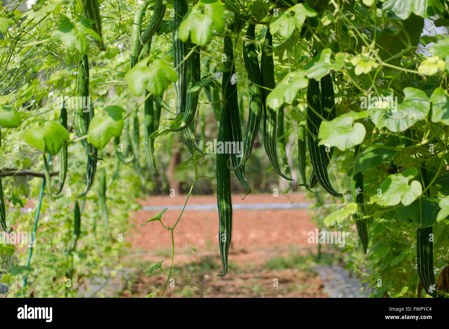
- the long green gourd @ <224, 189> major axis length: 0.5 m
- the long green gourd @ <224, 189> distance from viewpoint: 1.4 m
- measured depth of the green leaf @ <402, 111>: 1.1 m
